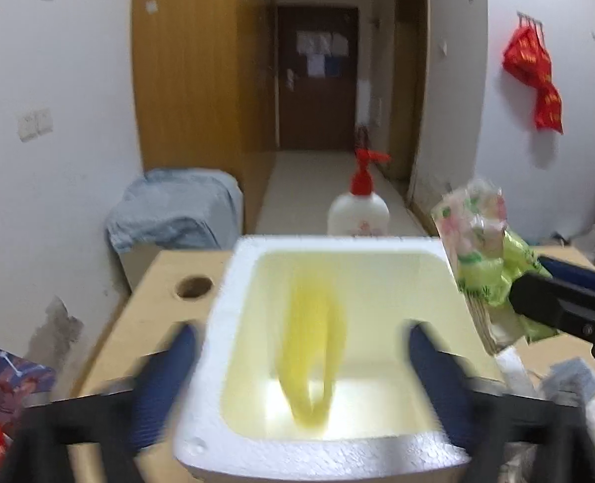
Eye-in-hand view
Q: distance between the spot at <230, 457> and the spot at <203, 167>? (in meters)
Answer: approximately 1.63 m
Tell me which of the spot at <218, 348> and the spot at <440, 54> sits nearer to the lens.
Answer: the spot at <218, 348>
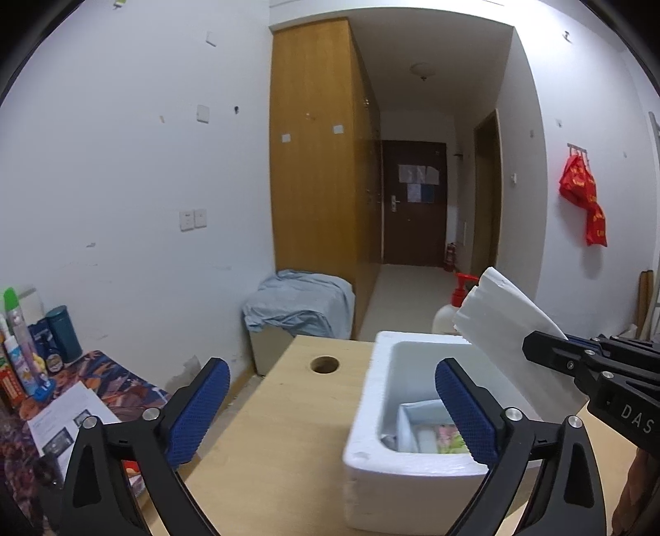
Q: distance between the spot at <189, 104> and the spot at <293, 445>? (in meters)
Answer: approximately 1.30 m
Tell me which of the spot at <189, 104> and the spot at <449, 219> sits nearer to the lens.
Answer: the spot at <189, 104>
